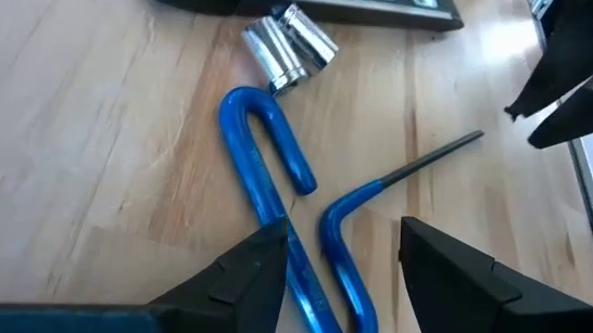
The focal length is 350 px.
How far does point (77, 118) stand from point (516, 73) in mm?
352

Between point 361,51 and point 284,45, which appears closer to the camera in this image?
point 284,45

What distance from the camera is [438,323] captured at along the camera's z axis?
0.255 feet

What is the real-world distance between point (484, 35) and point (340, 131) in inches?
9.09

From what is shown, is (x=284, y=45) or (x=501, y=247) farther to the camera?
(x=501, y=247)

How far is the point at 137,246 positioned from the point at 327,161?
0.258ft

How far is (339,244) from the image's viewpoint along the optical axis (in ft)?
0.43

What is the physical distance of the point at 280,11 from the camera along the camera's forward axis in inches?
5.81

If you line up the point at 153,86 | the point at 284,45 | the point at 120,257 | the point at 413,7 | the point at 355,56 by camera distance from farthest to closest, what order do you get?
the point at 413,7, the point at 355,56, the point at 284,45, the point at 153,86, the point at 120,257

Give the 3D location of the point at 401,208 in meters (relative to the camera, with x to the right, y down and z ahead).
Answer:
(0.049, 0.020, 0.163)

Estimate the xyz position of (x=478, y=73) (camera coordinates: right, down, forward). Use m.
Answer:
(0.142, -0.073, 0.267)

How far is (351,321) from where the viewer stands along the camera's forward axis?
0.13m

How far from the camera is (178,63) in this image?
0.407ft

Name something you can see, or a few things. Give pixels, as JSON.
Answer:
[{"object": "blue hex key", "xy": [291, 229]}]

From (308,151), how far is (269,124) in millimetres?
21

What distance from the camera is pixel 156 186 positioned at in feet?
0.35

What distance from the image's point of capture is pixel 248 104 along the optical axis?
0.424 ft

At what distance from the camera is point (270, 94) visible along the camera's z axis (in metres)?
0.14
